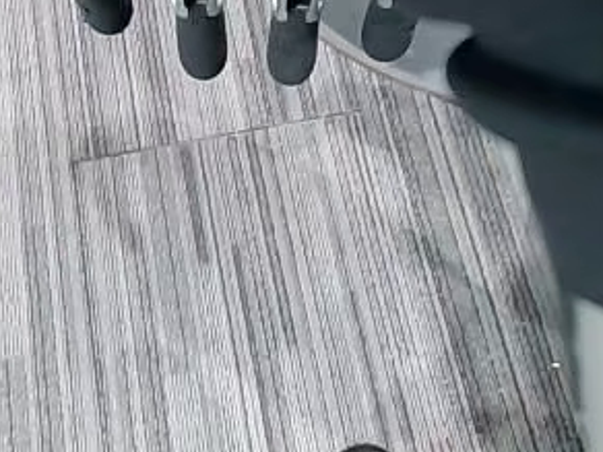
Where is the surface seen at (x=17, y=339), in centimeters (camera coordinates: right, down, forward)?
(-25.7, 10.2, 58.5)

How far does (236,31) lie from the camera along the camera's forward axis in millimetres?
643

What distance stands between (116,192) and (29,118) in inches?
4.73

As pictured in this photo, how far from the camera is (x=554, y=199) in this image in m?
0.077

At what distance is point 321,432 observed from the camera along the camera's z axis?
578 mm

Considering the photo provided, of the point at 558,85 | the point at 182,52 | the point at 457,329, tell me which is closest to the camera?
the point at 558,85

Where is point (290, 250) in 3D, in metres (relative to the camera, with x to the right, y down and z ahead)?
(-0.011, 0.022, 0.603)

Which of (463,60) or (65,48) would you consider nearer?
(463,60)

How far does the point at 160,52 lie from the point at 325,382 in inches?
14.06

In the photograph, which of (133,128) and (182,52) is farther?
(133,128)

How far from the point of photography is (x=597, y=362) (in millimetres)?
88

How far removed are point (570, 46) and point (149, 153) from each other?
58.4cm

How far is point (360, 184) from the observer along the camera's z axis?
0.615 meters

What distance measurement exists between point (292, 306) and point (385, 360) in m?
0.093

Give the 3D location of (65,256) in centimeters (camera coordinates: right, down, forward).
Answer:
(-22.2, 2.9, 59.9)

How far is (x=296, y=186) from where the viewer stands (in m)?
0.614

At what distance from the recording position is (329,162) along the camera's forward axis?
619mm

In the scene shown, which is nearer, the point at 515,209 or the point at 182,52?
the point at 182,52

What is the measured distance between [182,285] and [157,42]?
0.249m

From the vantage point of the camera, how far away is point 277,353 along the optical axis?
1.927ft

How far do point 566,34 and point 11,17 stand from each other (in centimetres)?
69.6

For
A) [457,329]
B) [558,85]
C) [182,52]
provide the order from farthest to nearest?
[457,329], [182,52], [558,85]

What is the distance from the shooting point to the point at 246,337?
59.0 cm
